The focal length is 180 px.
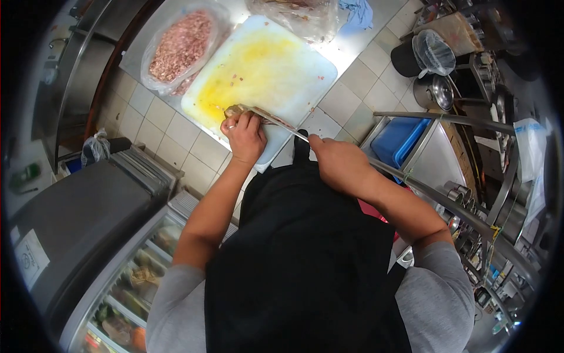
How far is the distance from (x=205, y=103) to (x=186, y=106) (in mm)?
65

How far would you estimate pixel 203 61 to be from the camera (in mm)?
401

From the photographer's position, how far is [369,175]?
0.304 metres

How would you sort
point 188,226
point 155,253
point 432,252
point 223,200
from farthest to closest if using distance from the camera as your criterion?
point 155,253
point 223,200
point 188,226
point 432,252

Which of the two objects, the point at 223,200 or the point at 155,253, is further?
the point at 155,253

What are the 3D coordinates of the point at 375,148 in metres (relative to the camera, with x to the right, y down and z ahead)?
(0.684, -0.205, 1.184)

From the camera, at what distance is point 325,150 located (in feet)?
1.074

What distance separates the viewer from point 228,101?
1.546 ft

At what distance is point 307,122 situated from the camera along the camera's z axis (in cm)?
131.4

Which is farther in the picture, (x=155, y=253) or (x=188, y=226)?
(x=155, y=253)

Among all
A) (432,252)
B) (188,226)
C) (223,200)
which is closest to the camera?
(432,252)

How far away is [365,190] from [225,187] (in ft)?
1.011

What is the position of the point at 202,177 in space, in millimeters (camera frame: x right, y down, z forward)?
(-690, 5, 1475)

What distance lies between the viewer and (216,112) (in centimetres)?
47.8

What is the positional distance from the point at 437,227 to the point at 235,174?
1.590ft

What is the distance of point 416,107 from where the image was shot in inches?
48.85

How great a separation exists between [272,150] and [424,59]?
4.270 feet

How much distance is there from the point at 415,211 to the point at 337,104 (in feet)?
3.990

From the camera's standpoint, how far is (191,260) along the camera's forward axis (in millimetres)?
255

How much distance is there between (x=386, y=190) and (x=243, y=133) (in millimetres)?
342

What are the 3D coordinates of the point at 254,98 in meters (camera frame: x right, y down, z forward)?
(-0.078, -0.222, 0.476)

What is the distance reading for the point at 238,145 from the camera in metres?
0.439

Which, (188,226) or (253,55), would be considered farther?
(253,55)
